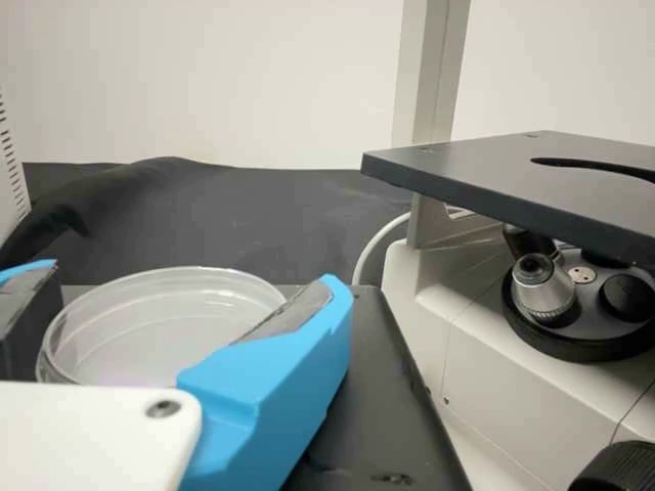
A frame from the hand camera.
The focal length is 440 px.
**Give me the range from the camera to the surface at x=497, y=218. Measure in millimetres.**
180 millimetres.

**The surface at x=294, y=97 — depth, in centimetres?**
105.6 centimetres.

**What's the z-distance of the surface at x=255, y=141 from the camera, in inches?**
43.4 inches.

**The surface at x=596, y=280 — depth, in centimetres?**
22.5 centimetres.

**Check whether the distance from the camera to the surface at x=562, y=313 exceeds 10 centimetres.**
Yep.

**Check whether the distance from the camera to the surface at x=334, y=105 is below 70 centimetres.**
Nope.

